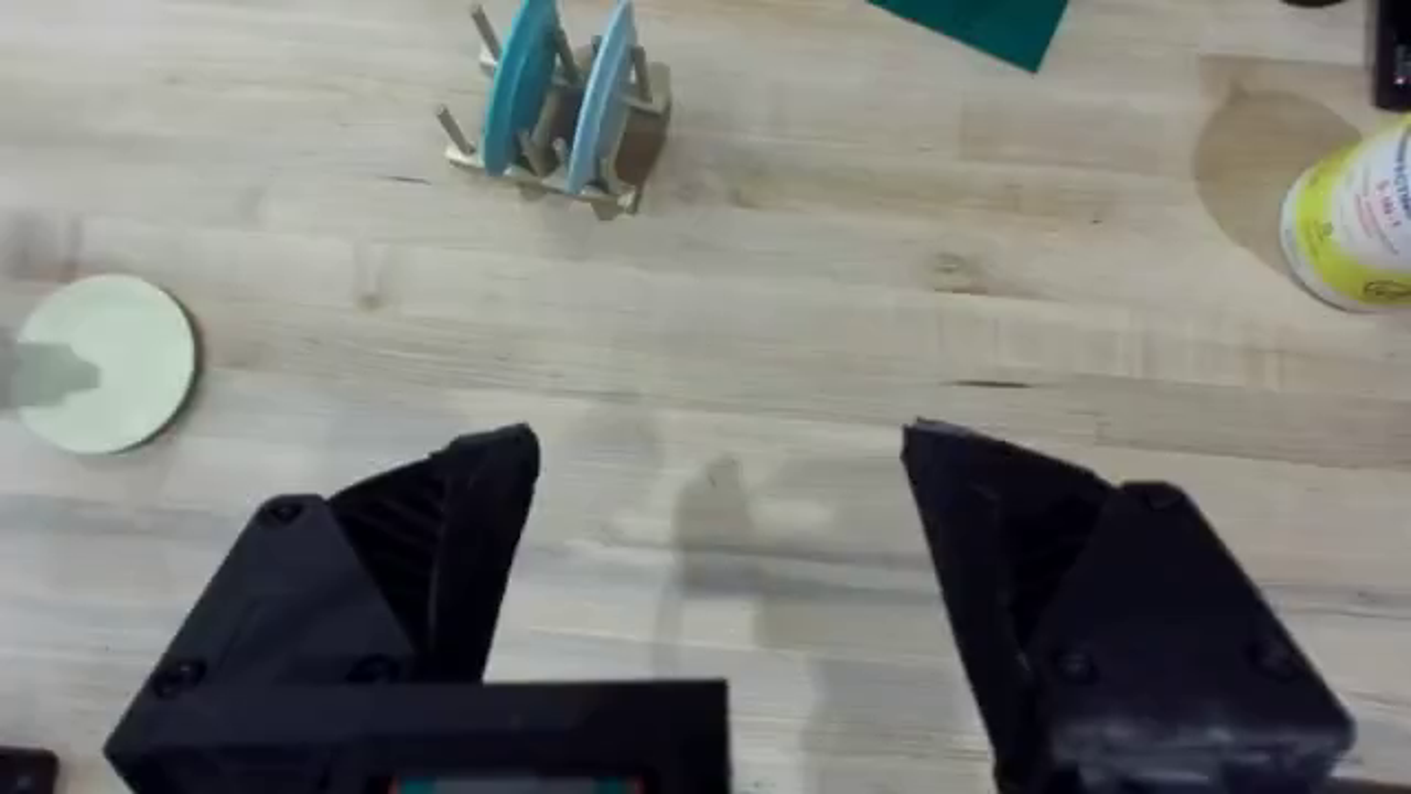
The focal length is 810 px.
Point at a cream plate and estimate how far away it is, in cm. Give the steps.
Location: (100, 365)
Endpoints: (18, 363), (201, 363)
Size in pixels = 201 − 18 = 183 px
True size ≈ 11.9 cm
Depth = focal length × true size / size in pixels = 810 × 11.9 / 183 = 52.7 cm
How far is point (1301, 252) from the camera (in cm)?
50.4
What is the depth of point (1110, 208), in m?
0.53
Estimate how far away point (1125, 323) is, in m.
0.52
